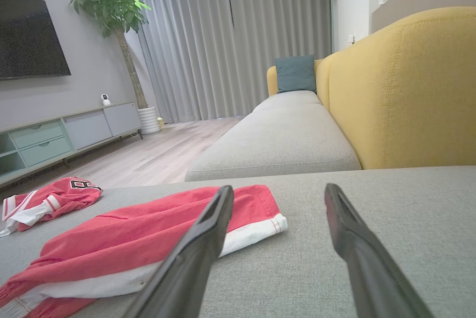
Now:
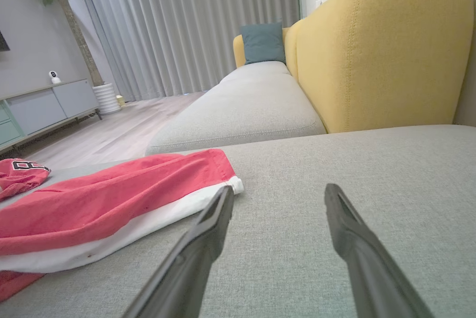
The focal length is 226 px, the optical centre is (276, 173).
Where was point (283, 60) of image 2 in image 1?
[314, 90]
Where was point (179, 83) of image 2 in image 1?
[214, 108]
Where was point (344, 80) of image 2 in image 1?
[383, 117]
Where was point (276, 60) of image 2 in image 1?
[307, 89]
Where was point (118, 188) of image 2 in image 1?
[173, 219]
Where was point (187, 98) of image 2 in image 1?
[220, 122]
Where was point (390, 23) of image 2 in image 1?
[432, 65]
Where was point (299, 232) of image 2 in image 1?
[346, 280]
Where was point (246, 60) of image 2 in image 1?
[278, 89]
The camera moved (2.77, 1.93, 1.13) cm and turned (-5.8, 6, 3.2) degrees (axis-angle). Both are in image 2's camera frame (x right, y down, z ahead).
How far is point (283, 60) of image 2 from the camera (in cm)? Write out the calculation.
In image 1: (314, 90)
Lens distortion: small
With the camera's turn undone = (314, 90) rotated by (5.8, -6, -3.2) degrees = (286, 63)
Parallax in x = 286 - 283 = 3 px, too small to triangulate
Depth by eye ≈ 256.7 cm
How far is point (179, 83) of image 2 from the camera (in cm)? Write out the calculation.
In image 1: (214, 108)
Lens distortion: small
With the camera's turn undone = (214, 108) rotated by (5.8, -6, -3.2) degrees = (180, 84)
Parallax in x = 180 - 179 = 1 px, too small to triangulate
Depth by eye ≈ 360.7 cm
